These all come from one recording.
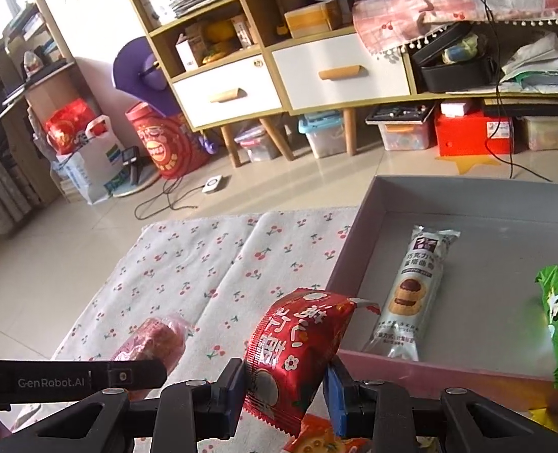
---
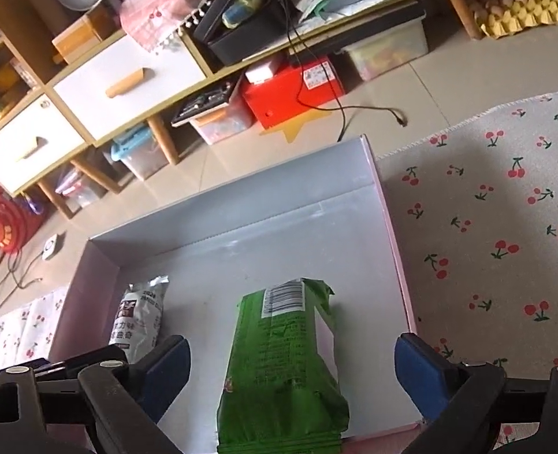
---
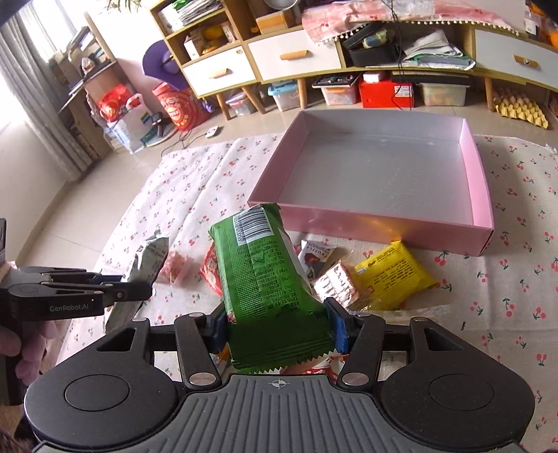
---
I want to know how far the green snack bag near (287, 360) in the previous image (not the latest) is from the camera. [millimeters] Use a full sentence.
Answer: The scene depth at the green snack bag near (287, 360) in the previous image (not the latest) is 176 mm.
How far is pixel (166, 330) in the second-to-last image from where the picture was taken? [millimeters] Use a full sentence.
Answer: The image puts pixel (166, 330) in the second-to-last image at a depth of 302 mm.
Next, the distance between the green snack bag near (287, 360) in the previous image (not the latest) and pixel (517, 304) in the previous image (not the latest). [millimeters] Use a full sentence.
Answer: Going straight from the green snack bag near (287, 360) in the previous image (not the latest) to pixel (517, 304) in the previous image (not the latest) covers 126 mm.
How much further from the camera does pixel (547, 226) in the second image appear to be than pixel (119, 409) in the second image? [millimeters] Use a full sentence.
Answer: Pixel (547, 226) in the second image is more remote from the camera than pixel (119, 409) in the second image by 146 mm.
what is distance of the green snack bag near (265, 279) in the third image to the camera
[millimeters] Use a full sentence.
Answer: The green snack bag near (265, 279) in the third image lies at roughly 113 mm from the camera.
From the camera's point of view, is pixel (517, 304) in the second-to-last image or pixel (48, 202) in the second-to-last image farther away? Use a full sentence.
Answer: From the camera's viewpoint, the farther of pixel (48, 202) in the second-to-last image and pixel (517, 304) in the second-to-last image is pixel (48, 202) in the second-to-last image.
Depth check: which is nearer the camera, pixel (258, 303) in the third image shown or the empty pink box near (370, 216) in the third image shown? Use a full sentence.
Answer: Comparing pixel (258, 303) in the third image shown and the empty pink box near (370, 216) in the third image shown, the smaller distance from the camera belongs to pixel (258, 303) in the third image shown.
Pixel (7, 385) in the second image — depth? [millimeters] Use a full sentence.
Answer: The depth of pixel (7, 385) in the second image is 75 mm.
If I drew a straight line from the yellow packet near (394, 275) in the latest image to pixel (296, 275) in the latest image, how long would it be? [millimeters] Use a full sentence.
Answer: As the crow flies, the yellow packet near (394, 275) in the latest image to pixel (296, 275) in the latest image is 130 mm.
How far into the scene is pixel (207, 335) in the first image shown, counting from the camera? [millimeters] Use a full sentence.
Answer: The scene depth at pixel (207, 335) in the first image shown is 329 mm.
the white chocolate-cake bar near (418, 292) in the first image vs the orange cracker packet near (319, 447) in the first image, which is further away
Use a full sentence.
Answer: Comparing how far the white chocolate-cake bar near (418, 292) in the first image and the orange cracker packet near (319, 447) in the first image are from the camera, the farther is the white chocolate-cake bar.
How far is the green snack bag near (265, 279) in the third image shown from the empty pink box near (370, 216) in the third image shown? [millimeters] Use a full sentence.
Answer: As the crow flies, the green snack bag near (265, 279) in the third image shown to the empty pink box near (370, 216) in the third image shown is 144 mm.
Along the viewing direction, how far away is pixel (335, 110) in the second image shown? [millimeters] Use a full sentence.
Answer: In camera coordinates, pixel (335, 110) in the second image shown has a depth of 988 mm.
